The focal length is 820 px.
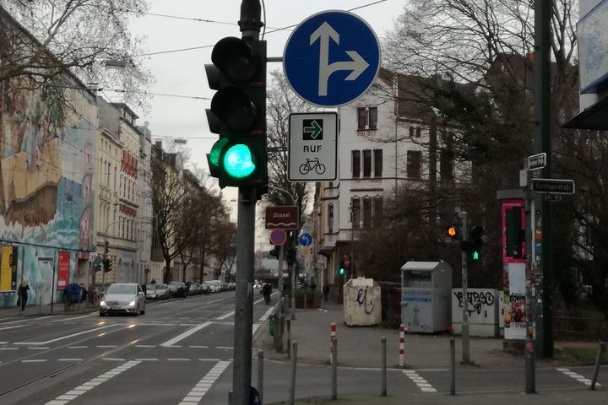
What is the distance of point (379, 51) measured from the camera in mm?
6910

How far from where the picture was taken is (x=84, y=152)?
62281 mm

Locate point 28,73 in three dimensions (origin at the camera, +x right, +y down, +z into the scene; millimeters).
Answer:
(-9658, -4511, 28672)

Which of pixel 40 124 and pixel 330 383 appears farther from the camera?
pixel 40 124

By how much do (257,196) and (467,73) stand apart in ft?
92.2

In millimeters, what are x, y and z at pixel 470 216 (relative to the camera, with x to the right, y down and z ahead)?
(6224, 520, 30547)

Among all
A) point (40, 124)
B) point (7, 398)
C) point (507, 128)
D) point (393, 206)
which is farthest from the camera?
point (40, 124)

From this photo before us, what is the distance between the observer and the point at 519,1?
31.7 m

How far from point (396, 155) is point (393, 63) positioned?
59.7ft

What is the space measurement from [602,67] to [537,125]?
23.5 feet

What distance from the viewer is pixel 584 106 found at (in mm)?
12023

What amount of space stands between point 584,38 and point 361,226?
151ft

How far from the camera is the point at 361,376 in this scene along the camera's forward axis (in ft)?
51.2

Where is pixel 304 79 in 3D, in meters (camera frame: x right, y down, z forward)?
(0.00, -1.03, 6.89)

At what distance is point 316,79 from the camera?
6895mm

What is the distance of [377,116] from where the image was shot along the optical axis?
60.2m

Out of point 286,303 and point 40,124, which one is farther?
point 40,124

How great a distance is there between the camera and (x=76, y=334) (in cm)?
2548

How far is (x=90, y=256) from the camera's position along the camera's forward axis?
5128 centimetres

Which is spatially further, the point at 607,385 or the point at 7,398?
the point at 607,385

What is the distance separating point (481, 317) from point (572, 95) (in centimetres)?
719

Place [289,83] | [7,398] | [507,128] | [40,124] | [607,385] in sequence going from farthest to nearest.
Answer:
[40,124]
[507,128]
[607,385]
[7,398]
[289,83]

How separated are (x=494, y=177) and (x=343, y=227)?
1273 inches
